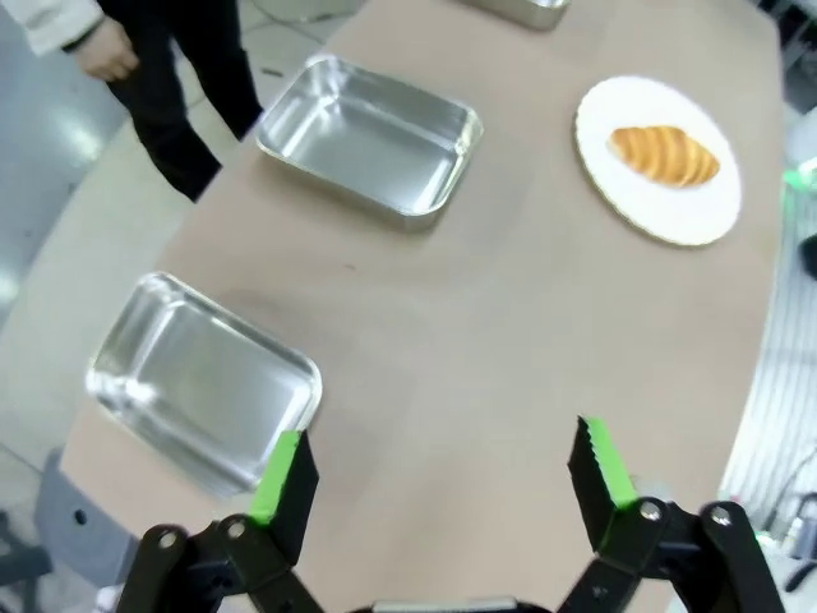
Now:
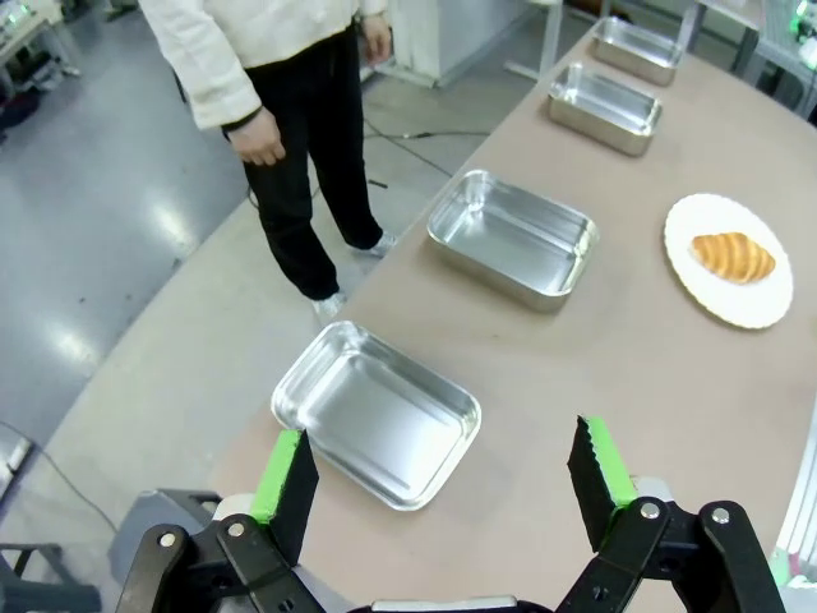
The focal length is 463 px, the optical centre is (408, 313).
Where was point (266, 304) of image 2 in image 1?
[161, 218]
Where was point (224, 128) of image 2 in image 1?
[65, 49]
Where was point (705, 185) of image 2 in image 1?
[632, 66]
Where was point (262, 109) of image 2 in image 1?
[105, 19]
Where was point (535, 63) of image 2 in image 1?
out of view
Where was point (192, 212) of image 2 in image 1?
[82, 131]
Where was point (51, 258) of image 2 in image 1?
out of view
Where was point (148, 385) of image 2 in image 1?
[56, 324]
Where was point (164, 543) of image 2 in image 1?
on the gripper
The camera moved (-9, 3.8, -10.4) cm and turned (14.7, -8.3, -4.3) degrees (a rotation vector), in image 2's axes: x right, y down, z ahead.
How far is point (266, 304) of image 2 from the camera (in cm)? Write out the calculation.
Match in image 1: (161, 218)
Lens distortion: too large to triangulate
Depth ≈ 164.3 cm
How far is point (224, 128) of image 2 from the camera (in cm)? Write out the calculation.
Match in image 1: (65, 49)
Lens distortion: too large to triangulate
Depth ≈ 76.0 cm
